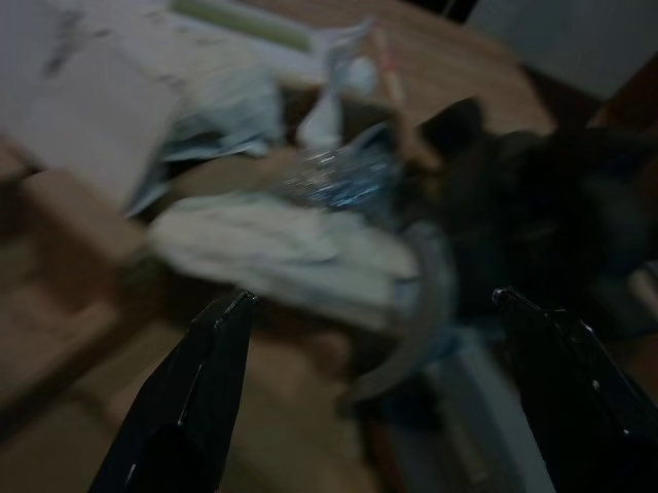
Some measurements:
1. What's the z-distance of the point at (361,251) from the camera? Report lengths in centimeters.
15.5 cm or so.
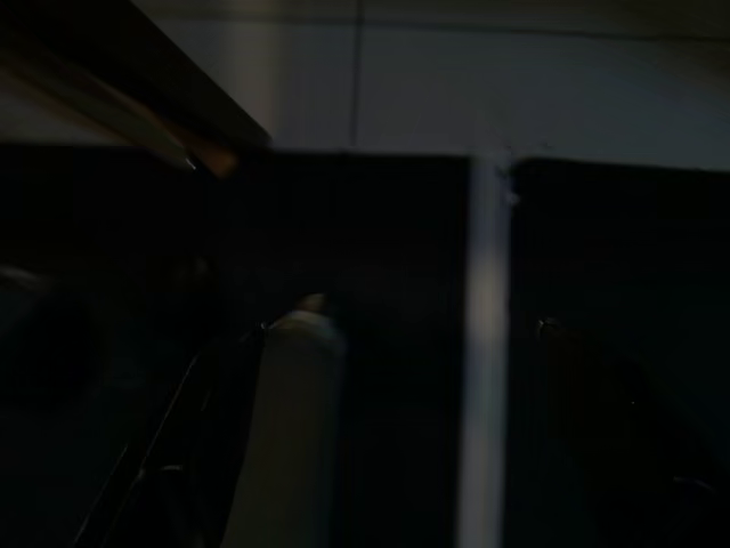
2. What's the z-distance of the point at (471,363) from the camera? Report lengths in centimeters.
63.8 cm or so.
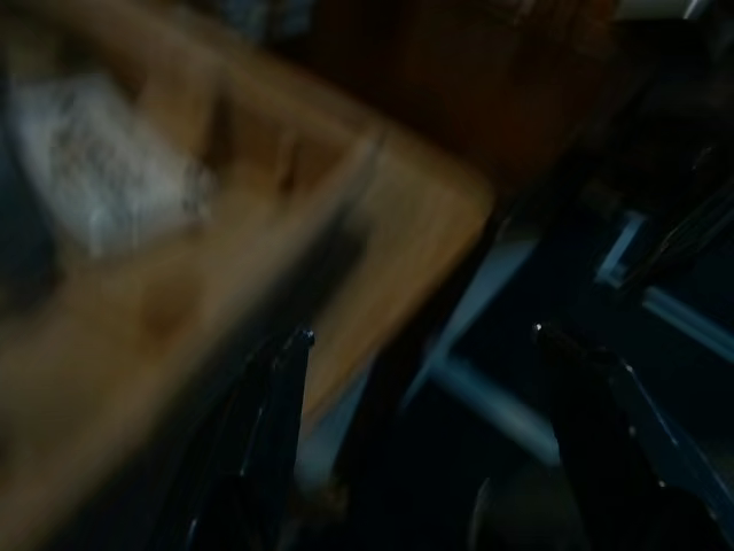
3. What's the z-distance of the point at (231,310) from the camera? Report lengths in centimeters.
13.8 cm or so.
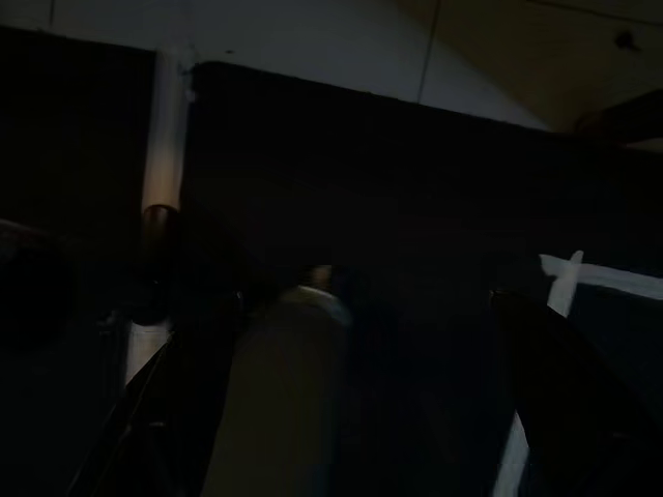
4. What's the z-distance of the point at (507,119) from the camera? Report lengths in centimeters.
60.5 cm or so.
